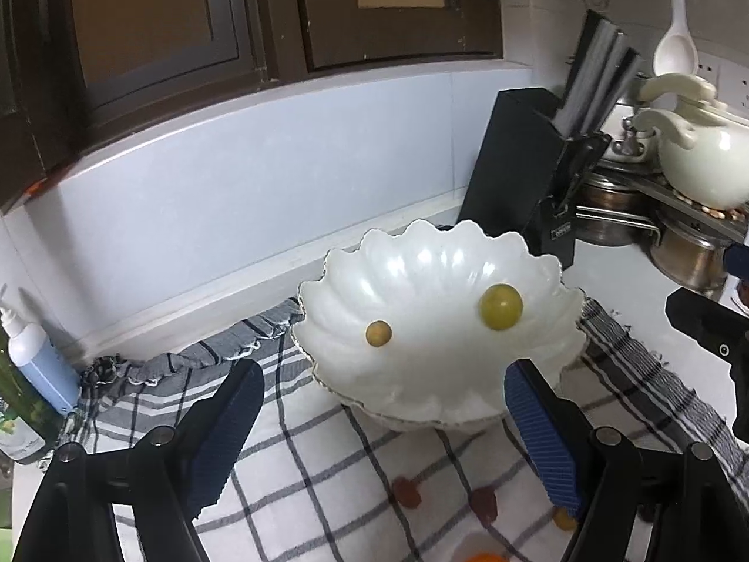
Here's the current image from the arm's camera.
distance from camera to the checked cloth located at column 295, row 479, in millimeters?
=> 259mm
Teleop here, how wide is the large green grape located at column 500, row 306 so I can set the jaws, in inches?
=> 1.9in
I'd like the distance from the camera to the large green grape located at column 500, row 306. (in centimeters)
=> 35.2cm
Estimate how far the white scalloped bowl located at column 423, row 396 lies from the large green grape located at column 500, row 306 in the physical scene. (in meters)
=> 0.120m
